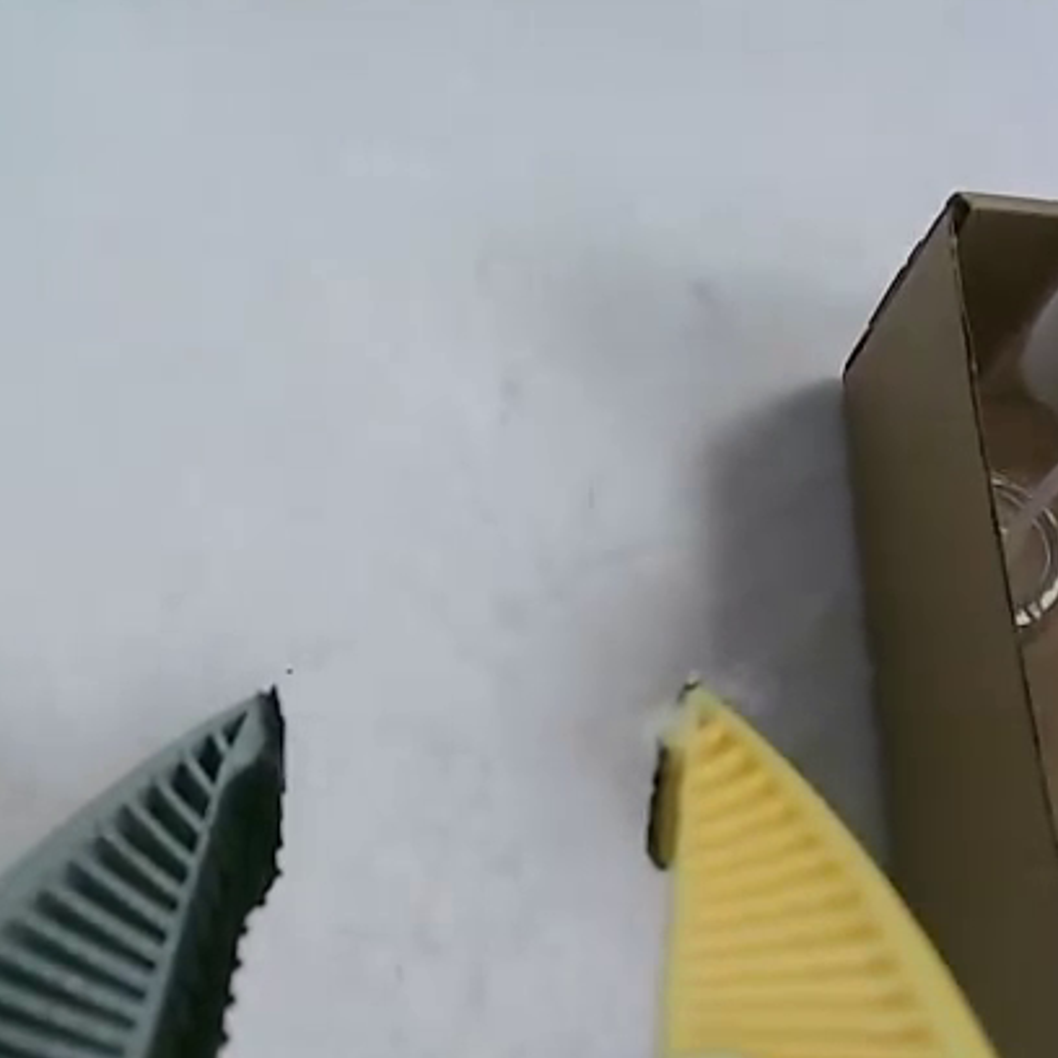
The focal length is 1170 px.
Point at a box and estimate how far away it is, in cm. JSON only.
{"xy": [976, 867], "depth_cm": 18.2}
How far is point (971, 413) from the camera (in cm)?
20.1
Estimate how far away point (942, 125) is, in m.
0.327
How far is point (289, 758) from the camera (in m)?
0.215
